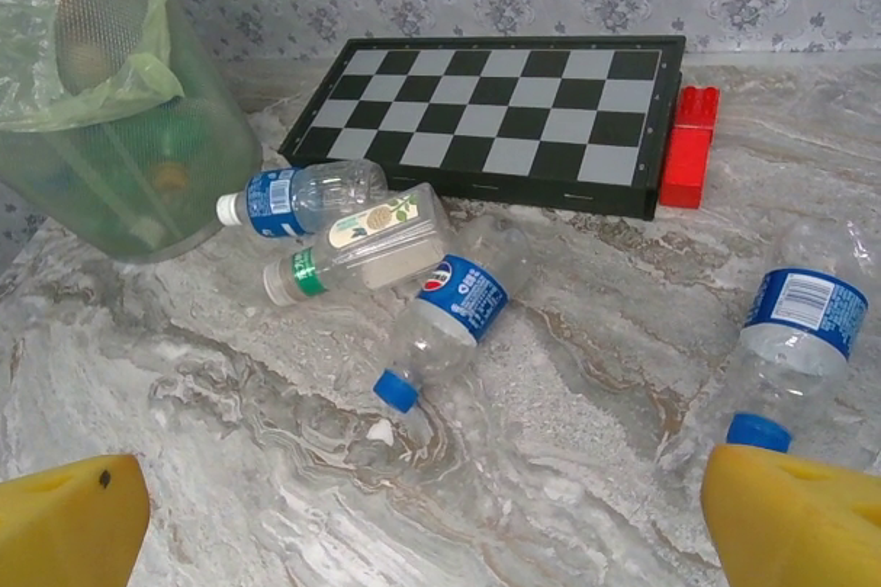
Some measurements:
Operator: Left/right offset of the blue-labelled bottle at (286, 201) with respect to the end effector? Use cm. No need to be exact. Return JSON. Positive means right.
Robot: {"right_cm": -12}
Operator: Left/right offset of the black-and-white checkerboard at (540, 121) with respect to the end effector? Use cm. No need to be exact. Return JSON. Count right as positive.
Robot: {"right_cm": 11}
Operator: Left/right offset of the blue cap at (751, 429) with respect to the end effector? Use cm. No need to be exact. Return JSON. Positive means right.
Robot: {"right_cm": 19}
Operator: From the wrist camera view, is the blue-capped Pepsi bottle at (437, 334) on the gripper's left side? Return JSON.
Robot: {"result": false}
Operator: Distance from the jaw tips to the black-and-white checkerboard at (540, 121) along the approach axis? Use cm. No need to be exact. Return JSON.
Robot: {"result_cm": 43}
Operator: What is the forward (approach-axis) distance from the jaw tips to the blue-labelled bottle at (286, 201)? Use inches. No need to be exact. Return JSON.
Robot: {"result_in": 16}
